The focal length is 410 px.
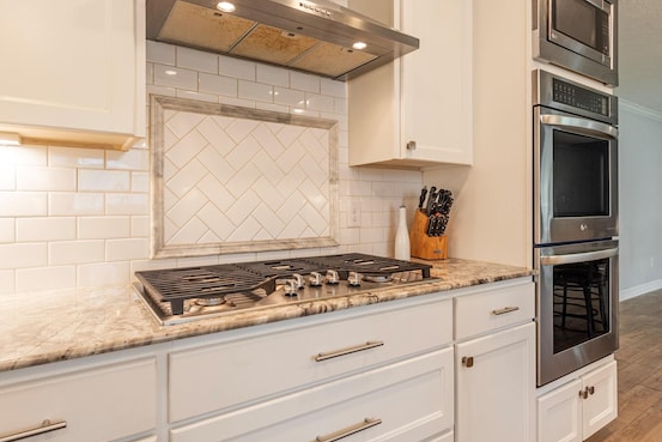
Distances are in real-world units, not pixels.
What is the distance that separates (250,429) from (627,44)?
12.9ft

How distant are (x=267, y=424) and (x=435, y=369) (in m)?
0.64

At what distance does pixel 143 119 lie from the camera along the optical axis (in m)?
1.18

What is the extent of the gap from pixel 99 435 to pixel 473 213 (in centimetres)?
174

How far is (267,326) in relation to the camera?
1048mm

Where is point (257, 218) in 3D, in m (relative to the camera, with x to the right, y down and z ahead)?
(-0.32, -0.01, 1.76)

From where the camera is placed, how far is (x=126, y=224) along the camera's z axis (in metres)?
1.46

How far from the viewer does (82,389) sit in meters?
0.83

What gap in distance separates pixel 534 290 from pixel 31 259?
6.29 feet

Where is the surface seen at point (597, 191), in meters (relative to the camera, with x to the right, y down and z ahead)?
(1.35, -0.15, 2.07)

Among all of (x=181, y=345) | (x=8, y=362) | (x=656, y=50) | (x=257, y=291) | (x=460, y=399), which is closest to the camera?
(x=8, y=362)

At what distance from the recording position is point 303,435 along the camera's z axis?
112cm

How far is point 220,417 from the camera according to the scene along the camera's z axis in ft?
3.24

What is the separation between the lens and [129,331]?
3.01 feet

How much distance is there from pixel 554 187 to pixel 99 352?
1827 millimetres

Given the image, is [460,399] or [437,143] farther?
[437,143]

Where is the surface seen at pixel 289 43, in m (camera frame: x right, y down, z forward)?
(-0.16, -0.68, 1.53)

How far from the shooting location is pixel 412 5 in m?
1.75

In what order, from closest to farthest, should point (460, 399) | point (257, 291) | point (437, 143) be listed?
point (257, 291) < point (460, 399) < point (437, 143)

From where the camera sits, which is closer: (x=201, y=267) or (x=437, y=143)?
(x=201, y=267)

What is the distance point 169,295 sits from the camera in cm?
106

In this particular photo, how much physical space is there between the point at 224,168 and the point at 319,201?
1.59 feet

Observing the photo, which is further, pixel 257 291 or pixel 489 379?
pixel 489 379
